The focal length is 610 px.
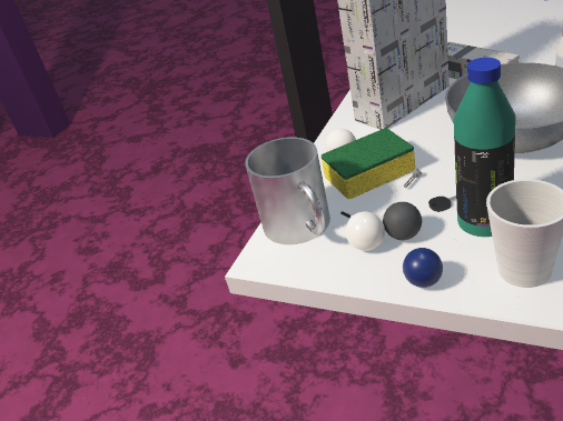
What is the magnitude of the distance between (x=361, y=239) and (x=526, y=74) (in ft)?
1.22

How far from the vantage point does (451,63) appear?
944 millimetres

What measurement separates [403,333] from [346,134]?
1.00 meters

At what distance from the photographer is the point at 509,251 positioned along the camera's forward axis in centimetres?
56.4

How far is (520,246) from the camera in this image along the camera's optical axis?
55.0 centimetres

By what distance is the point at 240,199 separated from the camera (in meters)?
2.34

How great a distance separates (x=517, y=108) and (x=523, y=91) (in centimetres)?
2.4

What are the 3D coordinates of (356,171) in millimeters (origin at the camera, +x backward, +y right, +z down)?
(-738, 91, -47)

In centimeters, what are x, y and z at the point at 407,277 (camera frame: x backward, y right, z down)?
(-60.3, 12.5, 6.6)

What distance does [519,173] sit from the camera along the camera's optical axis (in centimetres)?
73.1

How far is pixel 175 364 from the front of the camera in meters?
1.75

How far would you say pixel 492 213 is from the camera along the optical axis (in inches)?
21.79

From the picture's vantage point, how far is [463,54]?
0.93 m
